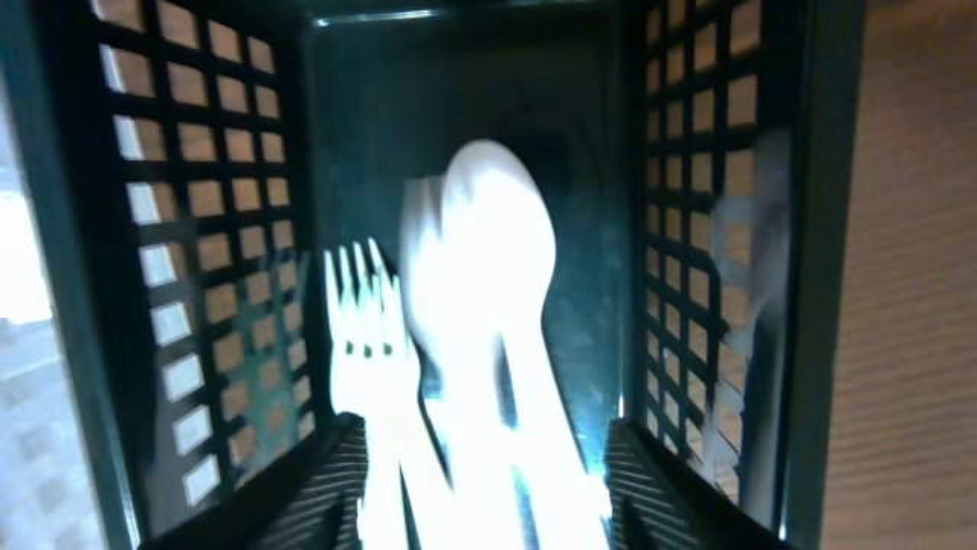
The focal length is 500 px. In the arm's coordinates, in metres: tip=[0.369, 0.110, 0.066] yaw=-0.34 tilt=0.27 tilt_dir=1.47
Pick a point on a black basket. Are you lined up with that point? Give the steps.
Black basket: pixel (307, 101)
Going straight down, the gripper lands at: (498, 347)
Gap right in the image ≈ -0.061 m
Gap up in the image ≈ 0.077 m
Image right, in the arm's axes = (cos(yaw), sin(yaw)) = (cos(-0.34), sin(-0.34)) = (0.943, -0.333)
Image up, in the arm's axes = (-sin(yaw), cos(yaw)) = (0.333, 0.943)
Move = gap right × image right + gap up × image up = -0.061 × (0.943, -0.333) + 0.077 × (0.333, 0.943) = (-0.032, 0.093) m
New position = tip + move = (0.369, 0.110) + (-0.032, 0.093) = (0.337, 0.203) m
Length of the move = √((-0.032)² + 0.093²) = 0.098 m
Lined up (within 0.02 m)? 0.098 ≥ 0.02, so no
